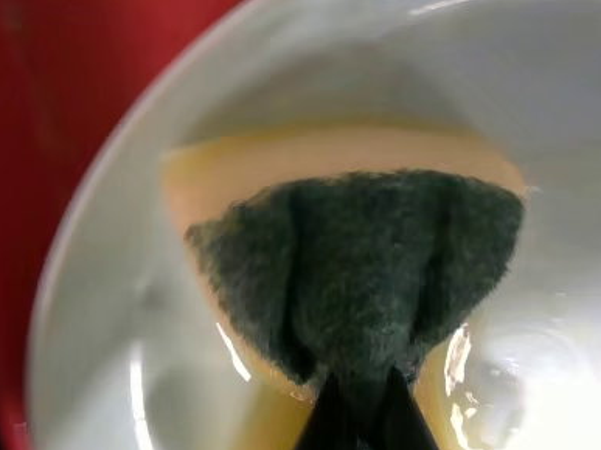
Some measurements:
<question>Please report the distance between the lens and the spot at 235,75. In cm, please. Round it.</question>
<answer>9</answer>
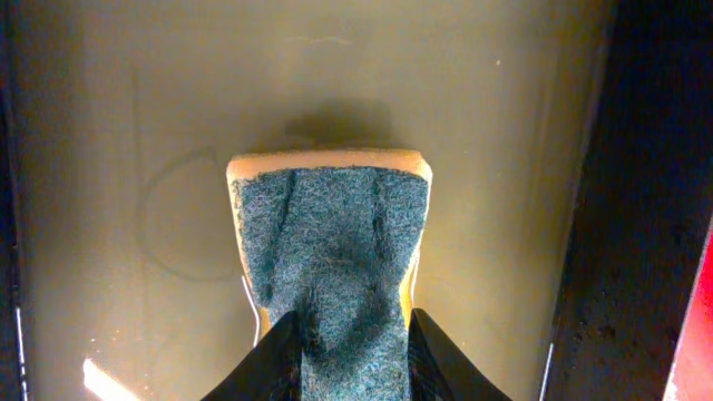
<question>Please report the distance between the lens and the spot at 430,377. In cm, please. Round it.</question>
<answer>7</answer>
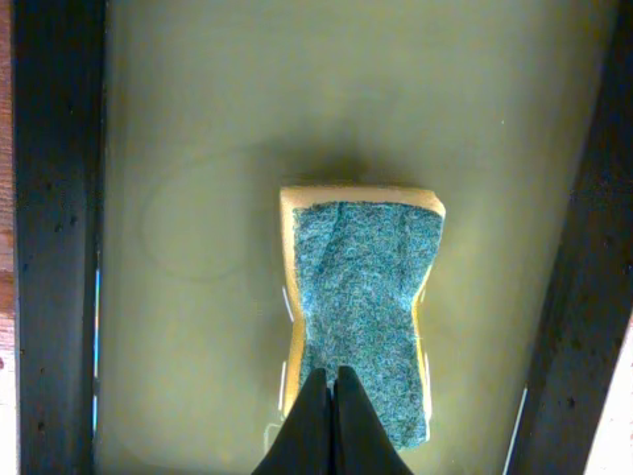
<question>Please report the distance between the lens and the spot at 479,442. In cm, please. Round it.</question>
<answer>18</answer>
